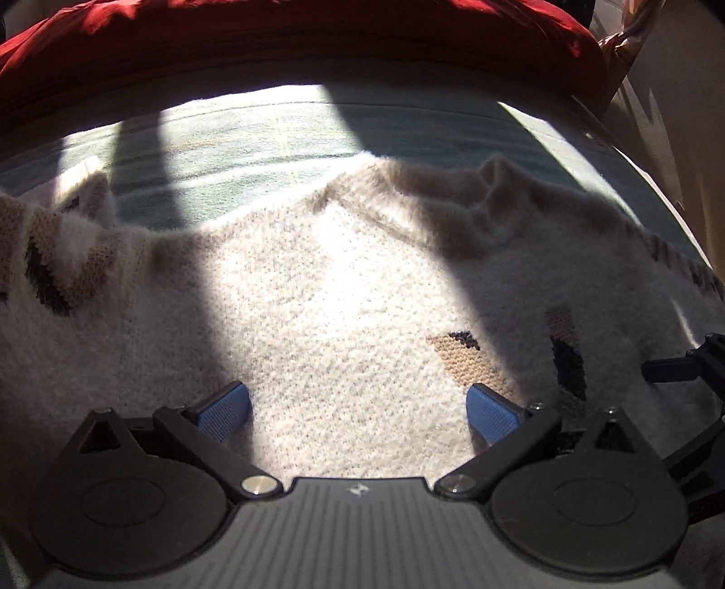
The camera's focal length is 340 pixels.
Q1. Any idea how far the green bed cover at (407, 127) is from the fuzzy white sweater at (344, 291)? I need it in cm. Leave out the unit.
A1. 21.7

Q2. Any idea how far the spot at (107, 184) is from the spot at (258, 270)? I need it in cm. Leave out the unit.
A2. 17.1

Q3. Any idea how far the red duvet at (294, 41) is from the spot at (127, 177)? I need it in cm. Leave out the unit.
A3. 31.2

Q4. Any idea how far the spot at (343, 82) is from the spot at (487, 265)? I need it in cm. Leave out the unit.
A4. 29.4

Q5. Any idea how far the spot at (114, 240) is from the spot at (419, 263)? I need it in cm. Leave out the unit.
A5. 18.0

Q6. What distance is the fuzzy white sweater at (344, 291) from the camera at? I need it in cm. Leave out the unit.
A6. 17.9

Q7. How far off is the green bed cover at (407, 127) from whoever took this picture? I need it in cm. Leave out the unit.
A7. 30.2

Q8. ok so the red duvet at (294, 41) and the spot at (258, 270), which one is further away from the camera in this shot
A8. red duvet at (294, 41)

